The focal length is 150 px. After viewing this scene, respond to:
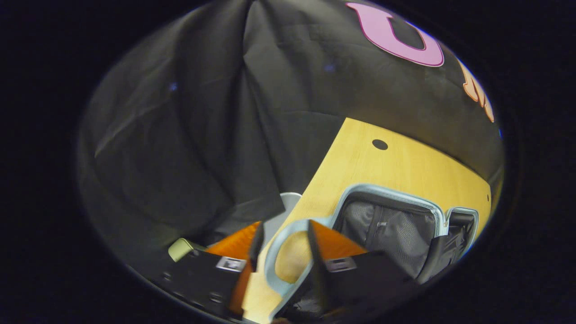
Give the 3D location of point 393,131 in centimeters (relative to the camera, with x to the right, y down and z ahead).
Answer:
(40.6, -14.5, 42.3)

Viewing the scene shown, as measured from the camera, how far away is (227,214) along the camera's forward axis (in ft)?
2.217

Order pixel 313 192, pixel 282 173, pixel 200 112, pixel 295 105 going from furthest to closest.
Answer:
pixel 282 173 > pixel 295 105 > pixel 200 112 > pixel 313 192

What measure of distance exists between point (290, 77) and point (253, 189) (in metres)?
0.601

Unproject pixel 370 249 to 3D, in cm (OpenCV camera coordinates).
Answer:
(12.3, 14.1, 15.0)

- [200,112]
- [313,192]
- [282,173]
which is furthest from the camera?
[282,173]

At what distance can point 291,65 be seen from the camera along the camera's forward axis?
1.305 ft

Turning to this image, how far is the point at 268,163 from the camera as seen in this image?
67.6 centimetres

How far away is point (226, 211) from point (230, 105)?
576 mm

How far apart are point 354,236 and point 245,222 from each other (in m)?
0.707

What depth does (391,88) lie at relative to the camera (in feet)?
1.012

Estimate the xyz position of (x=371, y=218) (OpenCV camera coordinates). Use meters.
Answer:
(0.134, 0.098, 0.185)

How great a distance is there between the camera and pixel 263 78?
1.460 feet

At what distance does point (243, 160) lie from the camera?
1.989 feet

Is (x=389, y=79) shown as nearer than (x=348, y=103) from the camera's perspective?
Yes

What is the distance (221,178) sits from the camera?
22.45 inches

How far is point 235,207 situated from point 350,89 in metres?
0.804

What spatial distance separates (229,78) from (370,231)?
60.3cm

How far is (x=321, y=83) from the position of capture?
429mm

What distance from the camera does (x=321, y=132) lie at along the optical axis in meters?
0.580

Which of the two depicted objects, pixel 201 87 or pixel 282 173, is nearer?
pixel 201 87

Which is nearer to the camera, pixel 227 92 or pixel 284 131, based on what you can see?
pixel 227 92

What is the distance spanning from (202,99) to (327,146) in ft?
1.774
